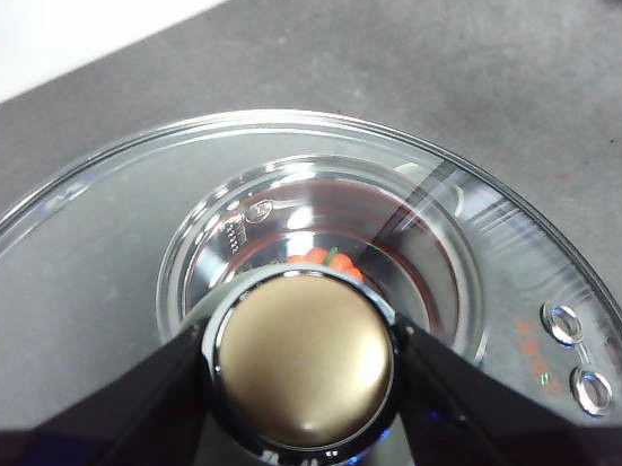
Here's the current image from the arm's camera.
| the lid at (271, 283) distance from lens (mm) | 117 |
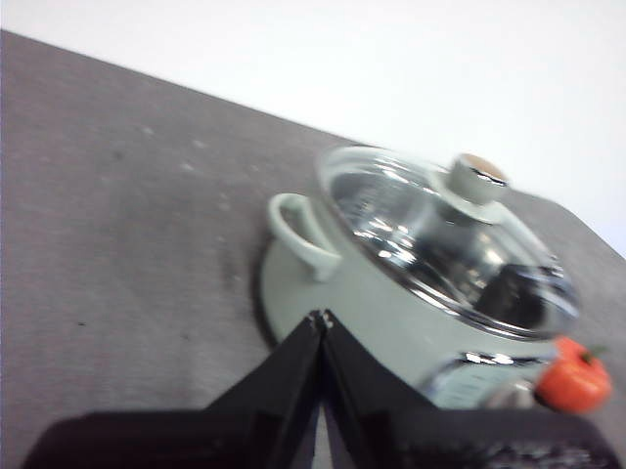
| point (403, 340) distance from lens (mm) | 288 |
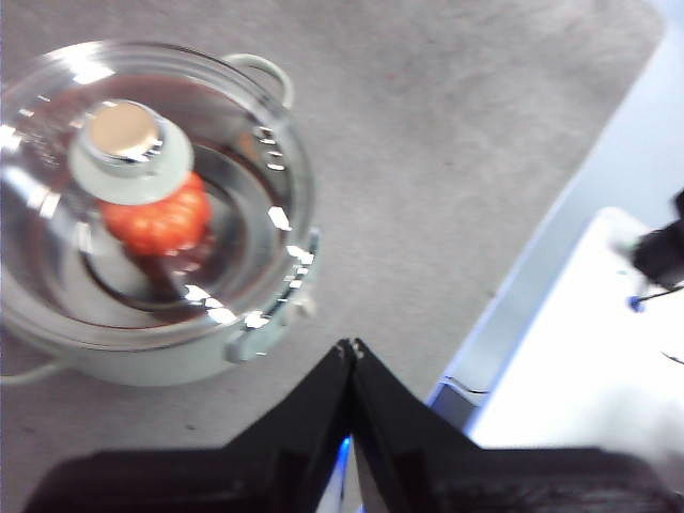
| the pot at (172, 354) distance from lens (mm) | 316 |
